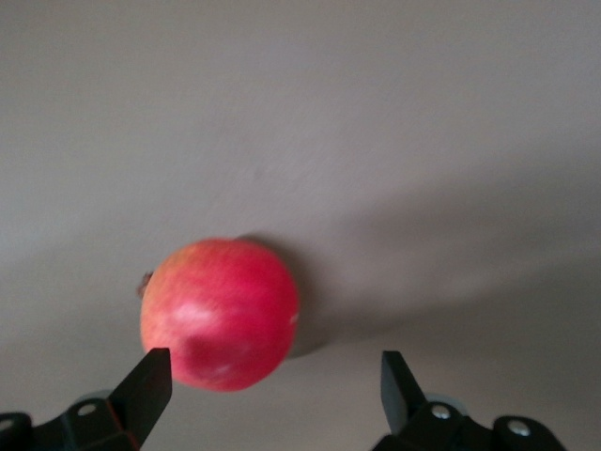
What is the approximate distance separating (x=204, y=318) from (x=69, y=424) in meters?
0.062

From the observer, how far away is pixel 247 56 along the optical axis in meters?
0.213

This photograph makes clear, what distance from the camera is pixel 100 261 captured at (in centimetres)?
25.1

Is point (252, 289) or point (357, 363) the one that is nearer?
point (252, 289)

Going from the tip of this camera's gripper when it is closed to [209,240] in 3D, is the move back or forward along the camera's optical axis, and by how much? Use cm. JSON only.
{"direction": "forward", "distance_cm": 2.1}

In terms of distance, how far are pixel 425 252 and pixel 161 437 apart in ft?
0.714

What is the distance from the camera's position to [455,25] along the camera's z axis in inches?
7.27

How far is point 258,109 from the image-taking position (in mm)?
214

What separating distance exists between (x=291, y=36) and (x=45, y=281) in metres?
0.243

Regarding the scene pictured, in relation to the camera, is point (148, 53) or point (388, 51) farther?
point (148, 53)

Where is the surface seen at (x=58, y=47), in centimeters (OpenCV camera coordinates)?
(-16.5, -12.1, 24.3)

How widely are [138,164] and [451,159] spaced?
0.628ft

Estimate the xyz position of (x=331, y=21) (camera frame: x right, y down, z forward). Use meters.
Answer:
(0.016, -0.114, 0.199)

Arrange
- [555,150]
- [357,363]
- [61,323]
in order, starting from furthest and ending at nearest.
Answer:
[61,323], [357,363], [555,150]

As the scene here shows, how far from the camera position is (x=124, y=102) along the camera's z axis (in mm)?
235

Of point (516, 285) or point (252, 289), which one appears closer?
point (252, 289)

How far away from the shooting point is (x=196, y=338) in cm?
15.6

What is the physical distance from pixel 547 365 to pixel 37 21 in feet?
1.241

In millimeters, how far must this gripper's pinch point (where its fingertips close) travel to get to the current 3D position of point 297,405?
76

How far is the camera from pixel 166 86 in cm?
22.7

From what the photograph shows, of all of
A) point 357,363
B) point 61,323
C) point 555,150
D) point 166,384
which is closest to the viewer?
point 166,384

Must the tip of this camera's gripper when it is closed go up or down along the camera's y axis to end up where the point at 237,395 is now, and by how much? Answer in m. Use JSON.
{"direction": "down", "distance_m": 0.047}

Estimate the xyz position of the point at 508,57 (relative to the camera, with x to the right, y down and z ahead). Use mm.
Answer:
(103, -85, 180)

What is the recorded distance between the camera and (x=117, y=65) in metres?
0.234

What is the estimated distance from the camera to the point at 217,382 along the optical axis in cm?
16.3

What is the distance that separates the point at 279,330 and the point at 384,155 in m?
0.108

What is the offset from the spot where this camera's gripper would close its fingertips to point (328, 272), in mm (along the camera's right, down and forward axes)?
(26, -33, 48)
